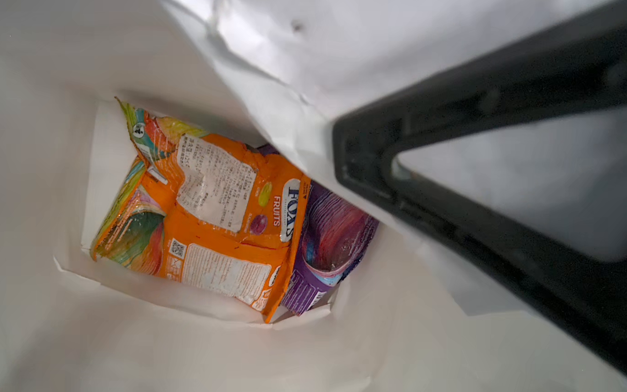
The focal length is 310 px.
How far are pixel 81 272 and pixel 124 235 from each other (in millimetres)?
38

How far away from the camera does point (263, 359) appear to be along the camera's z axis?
0.24 metres

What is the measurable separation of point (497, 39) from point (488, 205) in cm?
2.7

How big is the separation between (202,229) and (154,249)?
0.144ft

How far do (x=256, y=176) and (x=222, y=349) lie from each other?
0.434 ft

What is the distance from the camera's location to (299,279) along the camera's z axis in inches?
9.88

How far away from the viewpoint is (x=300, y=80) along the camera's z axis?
0.216ft

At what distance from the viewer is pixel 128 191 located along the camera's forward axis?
9.51 inches

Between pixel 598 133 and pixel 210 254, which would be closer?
pixel 598 133

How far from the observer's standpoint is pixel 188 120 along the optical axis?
0.746ft

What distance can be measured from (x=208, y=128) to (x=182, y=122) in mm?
19

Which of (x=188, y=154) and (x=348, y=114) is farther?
(x=188, y=154)

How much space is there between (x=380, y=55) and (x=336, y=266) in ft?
0.68

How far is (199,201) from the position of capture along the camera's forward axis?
0.23 metres

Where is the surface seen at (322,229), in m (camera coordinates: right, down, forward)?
(0.006, 0.027, 0.244)

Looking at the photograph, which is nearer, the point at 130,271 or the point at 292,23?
the point at 292,23

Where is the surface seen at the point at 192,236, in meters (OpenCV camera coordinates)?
(-0.095, 0.031, 0.236)

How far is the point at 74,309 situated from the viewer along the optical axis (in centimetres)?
20.6

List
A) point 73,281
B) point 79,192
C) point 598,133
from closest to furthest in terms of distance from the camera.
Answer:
point 598,133, point 73,281, point 79,192

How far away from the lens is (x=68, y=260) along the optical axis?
0.725ft

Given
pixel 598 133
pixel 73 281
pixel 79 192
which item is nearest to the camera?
pixel 598 133

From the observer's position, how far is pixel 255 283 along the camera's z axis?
0.814 feet

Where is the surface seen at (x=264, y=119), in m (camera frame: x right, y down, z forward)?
(-0.011, -0.016, 0.072)
